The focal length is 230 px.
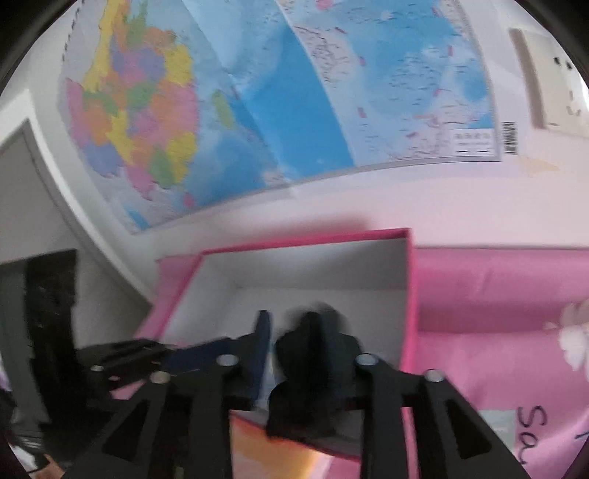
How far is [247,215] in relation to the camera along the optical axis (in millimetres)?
304

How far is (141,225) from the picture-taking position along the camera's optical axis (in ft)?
1.70

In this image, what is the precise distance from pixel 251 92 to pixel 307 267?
0.20 m

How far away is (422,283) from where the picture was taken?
0.688 ft

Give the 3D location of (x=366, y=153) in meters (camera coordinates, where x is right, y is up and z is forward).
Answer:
(0.061, 0.092, 0.173)

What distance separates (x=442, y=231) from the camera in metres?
0.19

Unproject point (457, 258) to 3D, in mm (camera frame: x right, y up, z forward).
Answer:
(161, 2, 186)

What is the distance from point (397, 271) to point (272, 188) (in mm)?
161

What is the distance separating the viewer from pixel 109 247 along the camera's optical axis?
1065 millimetres

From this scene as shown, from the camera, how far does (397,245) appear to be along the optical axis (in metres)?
0.19

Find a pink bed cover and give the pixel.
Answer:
(497,294)

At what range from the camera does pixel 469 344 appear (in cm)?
16.1

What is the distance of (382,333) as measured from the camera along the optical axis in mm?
215

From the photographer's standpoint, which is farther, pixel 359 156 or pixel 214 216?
pixel 214 216

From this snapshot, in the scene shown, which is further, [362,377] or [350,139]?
[350,139]

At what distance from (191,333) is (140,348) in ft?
0.53

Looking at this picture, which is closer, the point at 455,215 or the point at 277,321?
the point at 455,215

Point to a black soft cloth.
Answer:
[313,372]

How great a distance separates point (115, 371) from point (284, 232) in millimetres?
249
